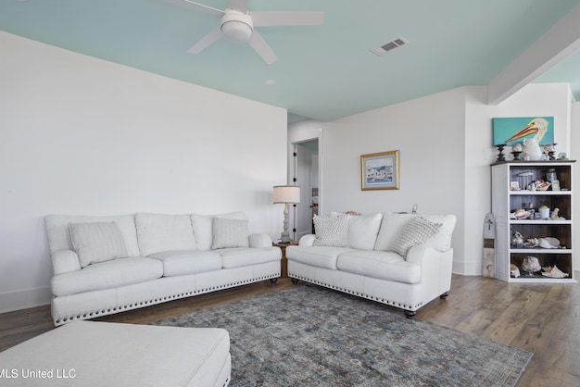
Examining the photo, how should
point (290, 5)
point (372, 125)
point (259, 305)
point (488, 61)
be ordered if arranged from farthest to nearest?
1. point (372, 125)
2. point (488, 61)
3. point (259, 305)
4. point (290, 5)

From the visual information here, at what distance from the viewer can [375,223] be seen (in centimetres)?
350

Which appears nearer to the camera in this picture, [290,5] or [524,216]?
[290,5]

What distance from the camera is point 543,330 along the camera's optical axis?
2.31m

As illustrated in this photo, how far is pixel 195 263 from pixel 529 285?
13.0ft

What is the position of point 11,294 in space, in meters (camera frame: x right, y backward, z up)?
(-2.69, -2.82, -0.98)

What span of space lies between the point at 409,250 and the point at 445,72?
2.40 metres

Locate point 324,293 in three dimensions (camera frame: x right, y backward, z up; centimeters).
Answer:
(39, -327, -112)

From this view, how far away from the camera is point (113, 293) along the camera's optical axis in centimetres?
247

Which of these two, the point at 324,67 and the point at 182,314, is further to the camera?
the point at 324,67

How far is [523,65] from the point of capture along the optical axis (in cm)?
320

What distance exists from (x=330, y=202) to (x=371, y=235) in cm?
249

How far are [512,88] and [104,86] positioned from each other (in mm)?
4820

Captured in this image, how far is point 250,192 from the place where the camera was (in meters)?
4.71

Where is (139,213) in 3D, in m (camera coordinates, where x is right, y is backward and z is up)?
(-1.73, -3.36, -0.23)

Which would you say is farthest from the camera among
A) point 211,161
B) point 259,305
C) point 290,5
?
point 211,161

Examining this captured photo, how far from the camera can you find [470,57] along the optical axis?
10.8ft

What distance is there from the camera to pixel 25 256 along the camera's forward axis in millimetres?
2912

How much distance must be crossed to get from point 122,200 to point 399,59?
11.9ft

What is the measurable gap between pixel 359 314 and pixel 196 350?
5.99ft

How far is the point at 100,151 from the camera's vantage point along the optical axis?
132 inches

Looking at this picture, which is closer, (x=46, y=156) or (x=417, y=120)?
(x=46, y=156)

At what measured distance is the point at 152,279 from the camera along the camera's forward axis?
2.71 m
